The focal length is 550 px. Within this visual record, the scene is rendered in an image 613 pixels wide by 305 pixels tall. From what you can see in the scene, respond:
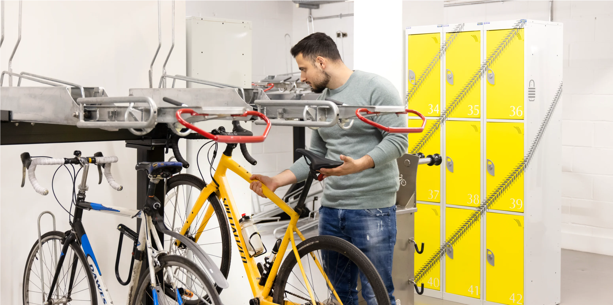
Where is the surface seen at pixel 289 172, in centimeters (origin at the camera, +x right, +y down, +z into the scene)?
(-7, 8, 231)

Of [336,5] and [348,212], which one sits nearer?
[348,212]

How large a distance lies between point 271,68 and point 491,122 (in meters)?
3.45

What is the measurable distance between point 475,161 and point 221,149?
1.83m

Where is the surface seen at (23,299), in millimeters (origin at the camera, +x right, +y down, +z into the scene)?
(-1260, 654, 2438)

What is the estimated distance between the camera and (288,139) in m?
6.80

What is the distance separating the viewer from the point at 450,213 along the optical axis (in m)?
3.99

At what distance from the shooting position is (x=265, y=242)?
538 cm

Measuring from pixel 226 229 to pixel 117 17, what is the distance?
45.5 inches

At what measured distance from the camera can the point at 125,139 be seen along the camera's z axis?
2174 mm

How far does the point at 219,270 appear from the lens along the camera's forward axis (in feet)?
6.33

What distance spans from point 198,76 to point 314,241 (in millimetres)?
1382

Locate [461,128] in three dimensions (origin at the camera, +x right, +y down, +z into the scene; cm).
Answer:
(111, -17, 393)

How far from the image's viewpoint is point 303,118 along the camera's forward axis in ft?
5.45

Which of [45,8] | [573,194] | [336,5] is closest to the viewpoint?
[45,8]

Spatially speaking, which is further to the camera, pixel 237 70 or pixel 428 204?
pixel 428 204

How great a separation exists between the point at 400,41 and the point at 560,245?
2.27 m

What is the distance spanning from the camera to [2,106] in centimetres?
174

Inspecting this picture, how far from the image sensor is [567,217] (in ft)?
17.7

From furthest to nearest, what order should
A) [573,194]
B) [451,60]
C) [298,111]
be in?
[573,194] → [451,60] → [298,111]

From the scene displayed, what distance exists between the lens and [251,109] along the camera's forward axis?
1.79 m

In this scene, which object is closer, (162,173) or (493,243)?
(162,173)

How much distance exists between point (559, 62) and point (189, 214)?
2747 mm
